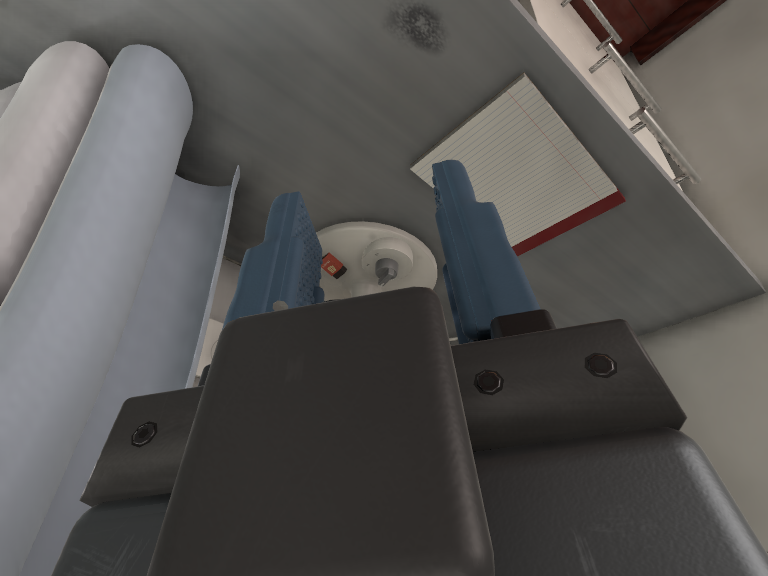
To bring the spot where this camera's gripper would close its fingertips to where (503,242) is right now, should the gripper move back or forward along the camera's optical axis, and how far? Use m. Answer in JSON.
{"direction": "back", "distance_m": 0.048}

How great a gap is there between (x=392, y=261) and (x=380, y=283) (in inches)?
1.33

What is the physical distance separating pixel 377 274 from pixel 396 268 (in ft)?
0.09

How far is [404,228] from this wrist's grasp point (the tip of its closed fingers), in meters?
0.41

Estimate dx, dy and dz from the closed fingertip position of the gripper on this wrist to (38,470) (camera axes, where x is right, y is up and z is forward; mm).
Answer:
(-193, -133, 84)

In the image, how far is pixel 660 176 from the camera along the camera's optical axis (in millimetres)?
470

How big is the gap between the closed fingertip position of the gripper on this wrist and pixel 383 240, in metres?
0.40

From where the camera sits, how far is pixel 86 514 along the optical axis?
66 millimetres

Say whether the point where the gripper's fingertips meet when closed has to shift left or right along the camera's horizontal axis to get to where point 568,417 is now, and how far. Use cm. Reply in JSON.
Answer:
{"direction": "right", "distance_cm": 3.1}

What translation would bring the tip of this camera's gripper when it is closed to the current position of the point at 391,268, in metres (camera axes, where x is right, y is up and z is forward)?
(0.014, -0.003, 0.399)

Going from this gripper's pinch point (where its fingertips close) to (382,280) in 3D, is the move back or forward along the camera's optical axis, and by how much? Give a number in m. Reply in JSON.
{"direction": "forward", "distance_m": 0.403}

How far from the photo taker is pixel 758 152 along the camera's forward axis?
0.71 metres

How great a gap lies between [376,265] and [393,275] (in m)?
0.03

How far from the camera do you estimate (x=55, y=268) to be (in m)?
0.28

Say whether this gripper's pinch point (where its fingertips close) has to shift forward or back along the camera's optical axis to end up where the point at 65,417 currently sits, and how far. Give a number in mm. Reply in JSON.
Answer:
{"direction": "forward", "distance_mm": 101}

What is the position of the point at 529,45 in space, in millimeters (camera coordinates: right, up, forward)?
(128, 213, 369)

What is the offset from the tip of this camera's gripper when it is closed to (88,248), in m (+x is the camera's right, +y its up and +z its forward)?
(-0.199, -0.002, 0.133)

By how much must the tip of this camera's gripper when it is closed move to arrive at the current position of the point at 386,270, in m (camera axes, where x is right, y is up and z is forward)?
(0.007, -0.006, 0.400)

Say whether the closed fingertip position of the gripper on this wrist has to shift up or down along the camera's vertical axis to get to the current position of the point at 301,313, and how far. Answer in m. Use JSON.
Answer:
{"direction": "down", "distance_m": 0.032}

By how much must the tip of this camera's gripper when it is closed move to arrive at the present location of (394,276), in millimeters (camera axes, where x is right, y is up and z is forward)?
(18, -13, 412)
